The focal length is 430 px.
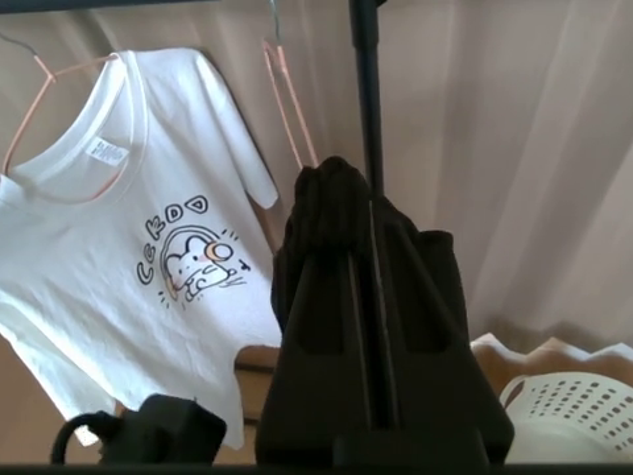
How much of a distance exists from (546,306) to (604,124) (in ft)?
1.75

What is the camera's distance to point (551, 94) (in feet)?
1.94

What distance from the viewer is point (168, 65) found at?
0.58 m

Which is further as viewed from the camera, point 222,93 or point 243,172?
point 243,172

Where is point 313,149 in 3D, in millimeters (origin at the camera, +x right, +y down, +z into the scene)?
(-5, -152, 750)

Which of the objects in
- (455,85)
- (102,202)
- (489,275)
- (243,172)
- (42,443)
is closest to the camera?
(102,202)

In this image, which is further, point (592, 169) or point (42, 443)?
point (42, 443)

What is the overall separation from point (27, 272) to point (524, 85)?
0.66m

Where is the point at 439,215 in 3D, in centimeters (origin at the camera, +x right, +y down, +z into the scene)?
(26.1, -4.6, 90.4)

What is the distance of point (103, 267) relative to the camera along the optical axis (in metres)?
0.57

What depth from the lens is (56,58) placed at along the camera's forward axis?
706 mm

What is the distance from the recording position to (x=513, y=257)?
0.95 meters

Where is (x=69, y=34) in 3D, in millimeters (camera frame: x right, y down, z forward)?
(-356, -292, 623)

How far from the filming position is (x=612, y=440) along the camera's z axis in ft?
3.44

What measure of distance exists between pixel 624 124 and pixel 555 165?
0.12 metres

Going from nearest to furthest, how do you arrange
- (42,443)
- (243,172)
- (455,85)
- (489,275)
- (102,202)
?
(102,202) < (455,85) < (243,172) < (489,275) < (42,443)

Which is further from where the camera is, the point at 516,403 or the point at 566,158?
the point at 516,403

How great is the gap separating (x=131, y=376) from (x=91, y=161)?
0.31 m

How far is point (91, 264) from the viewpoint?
21.75 inches

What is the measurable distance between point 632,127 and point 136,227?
72.5cm

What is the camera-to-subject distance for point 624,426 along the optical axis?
98.9cm

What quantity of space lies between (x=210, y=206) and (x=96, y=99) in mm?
227

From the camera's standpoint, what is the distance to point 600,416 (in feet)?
3.37
